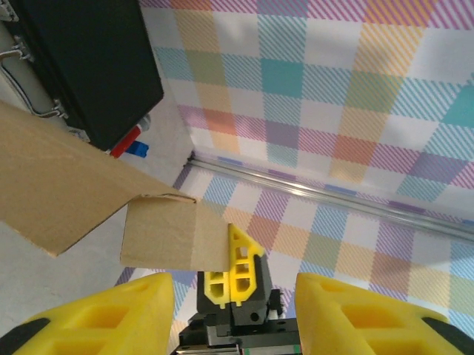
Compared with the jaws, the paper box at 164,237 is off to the left.
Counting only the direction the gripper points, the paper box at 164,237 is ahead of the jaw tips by 0.047 meters.
